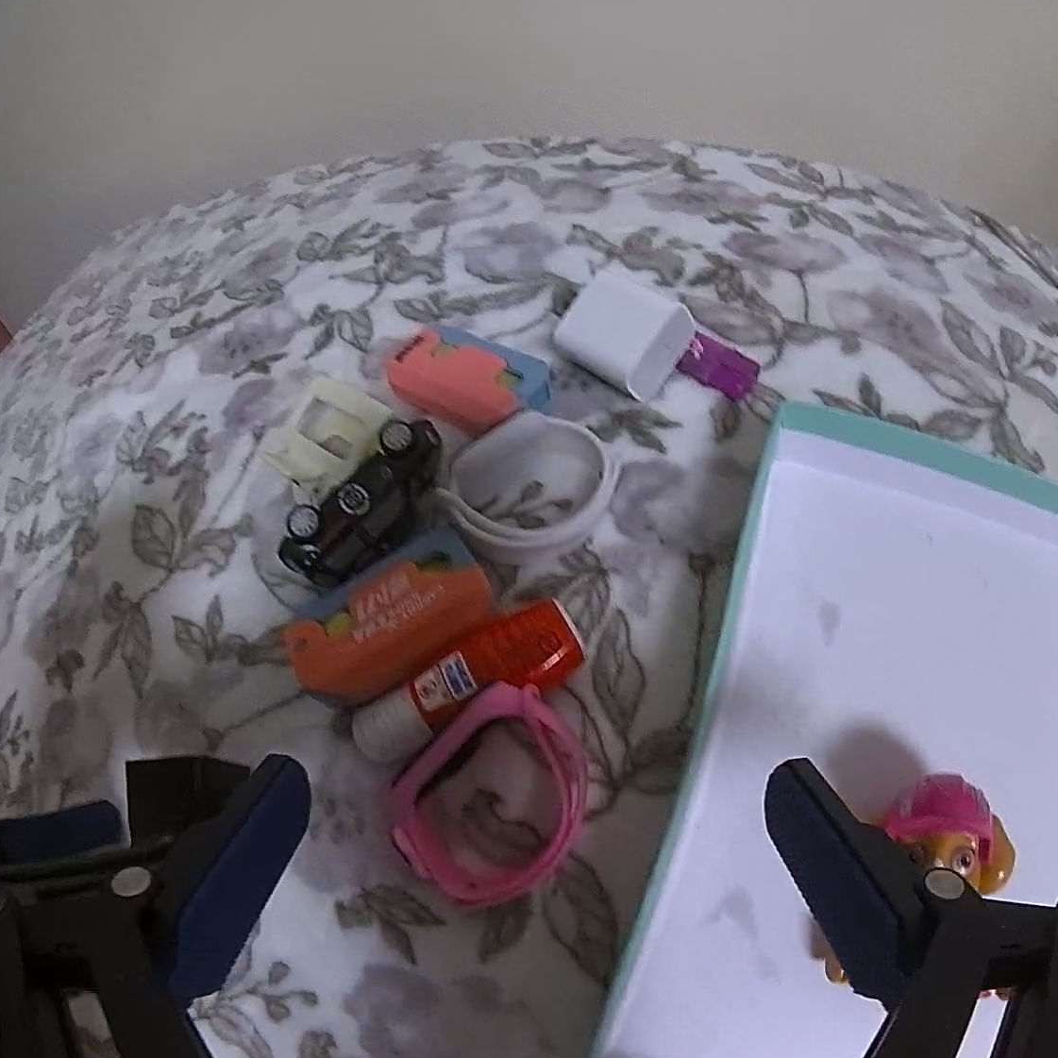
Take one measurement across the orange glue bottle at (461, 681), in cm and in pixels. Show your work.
Actual size ≈ 7.5 cm
Edge pixels: (353, 733), (576, 628)
Apparent size = √((576 − 353)² + (733 − 628)²) = 246 px
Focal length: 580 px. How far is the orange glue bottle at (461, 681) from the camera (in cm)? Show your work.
Distance from the camera = focal length × actual size ÷ apparent size = 580 × 7.5 ÷ 246 = 17.7 cm
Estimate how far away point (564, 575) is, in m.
0.199
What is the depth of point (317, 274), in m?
0.319
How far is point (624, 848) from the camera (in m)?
0.157
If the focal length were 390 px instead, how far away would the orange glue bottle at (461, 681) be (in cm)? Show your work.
Distance from the camera = focal length × actual size ÷ apparent size = 390 × 7.5 ÷ 246 = 11.9 cm
